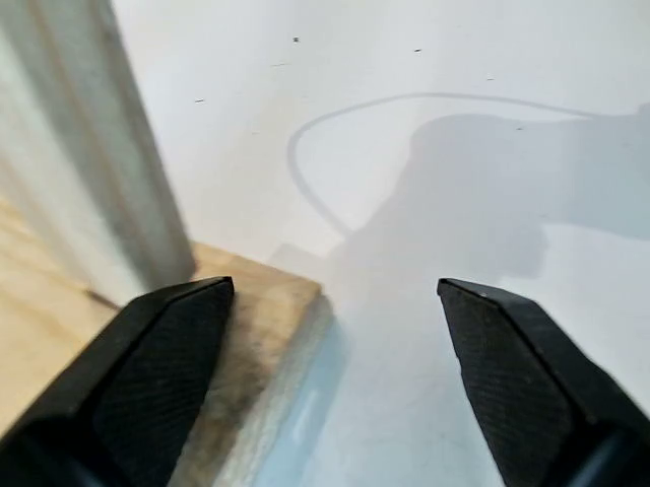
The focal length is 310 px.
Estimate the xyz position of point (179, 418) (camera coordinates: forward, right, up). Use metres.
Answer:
(0.067, -0.033, -0.033)

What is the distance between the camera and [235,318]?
0.093 m

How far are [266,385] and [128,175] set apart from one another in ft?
0.205

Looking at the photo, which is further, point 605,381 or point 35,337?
point 35,337

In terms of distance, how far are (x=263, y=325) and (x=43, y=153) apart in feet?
0.209

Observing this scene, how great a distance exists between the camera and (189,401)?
0.228 ft

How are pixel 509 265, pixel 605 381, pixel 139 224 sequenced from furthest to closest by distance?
pixel 509 265 > pixel 139 224 > pixel 605 381

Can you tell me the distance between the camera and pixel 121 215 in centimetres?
7.2

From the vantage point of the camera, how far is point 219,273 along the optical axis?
0.318 feet

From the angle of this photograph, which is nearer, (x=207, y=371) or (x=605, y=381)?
(x=605, y=381)

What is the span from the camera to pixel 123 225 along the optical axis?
0.244 feet

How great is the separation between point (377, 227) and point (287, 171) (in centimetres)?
6.4

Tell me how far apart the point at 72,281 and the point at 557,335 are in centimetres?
13.1

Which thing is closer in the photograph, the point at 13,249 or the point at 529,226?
the point at 13,249

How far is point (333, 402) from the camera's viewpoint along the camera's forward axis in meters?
0.104

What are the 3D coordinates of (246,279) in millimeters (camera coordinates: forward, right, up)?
(98, -27, -5)

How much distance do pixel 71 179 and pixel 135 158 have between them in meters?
0.013

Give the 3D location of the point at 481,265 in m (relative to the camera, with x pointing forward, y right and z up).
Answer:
(0.132, 0.065, 0.000)

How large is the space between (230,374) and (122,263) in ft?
0.137

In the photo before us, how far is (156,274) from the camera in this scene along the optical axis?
8.8 centimetres

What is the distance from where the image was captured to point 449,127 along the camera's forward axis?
185mm

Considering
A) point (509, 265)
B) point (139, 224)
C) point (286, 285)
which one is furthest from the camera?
point (509, 265)

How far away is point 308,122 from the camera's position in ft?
0.654
